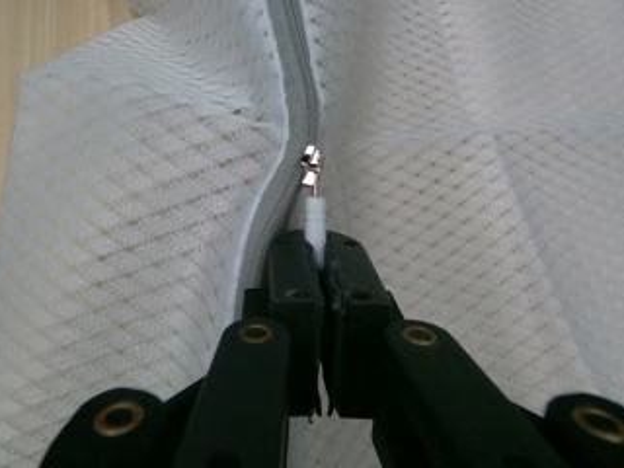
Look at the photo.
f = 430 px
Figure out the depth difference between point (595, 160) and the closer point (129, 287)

4.5 cm.

